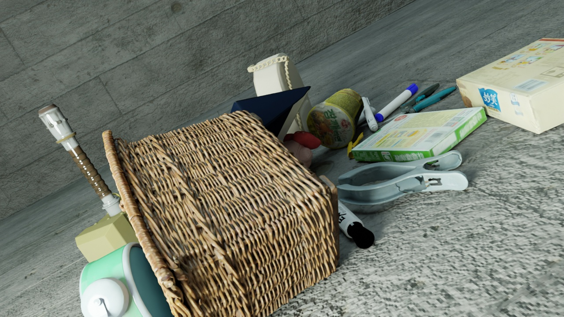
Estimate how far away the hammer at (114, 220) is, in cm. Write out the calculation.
Edges: (44, 107), (111, 252)
Actual span across the view ≈ 32.3 cm
Span in pixels = √((111 - 44)² + (252 - 107)²) = 160 px
Focal length ≈ 400 px
Distance from the camera = focal length · actual span / span in pixels = 400 · 32.3 / 160 = 80.7 cm
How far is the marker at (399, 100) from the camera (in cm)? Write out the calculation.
Edges: (375, 120), (416, 85)
Actual span across the view ≈ 11.5 cm
Span in pixels = √((416 - 375)² + (120 - 85)²) = 54 px
Distance from the camera = focal length · actual span / span in pixels = 400 · 11.5 / 54 = 85.2 cm
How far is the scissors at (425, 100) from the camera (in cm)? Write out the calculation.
Edges: (404, 113), (454, 86)
Actual span across the view ≈ 11.1 cm
Span in pixels = √((454 - 404)² + (113 - 86)²) = 57 px
Distance from the camera = focal length · actual span / span in pixels = 400 · 11.1 / 57 = 77.9 cm
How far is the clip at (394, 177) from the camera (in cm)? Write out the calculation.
Edges: (338, 196), (466, 175)
Actual span across the view ≈ 16.2 cm
Span in pixels = √((466 - 338)² + (196 - 175)²) = 130 px
Distance from the camera = focal length · actual span / span in pixels = 400 · 16.2 / 130 = 49.8 cm
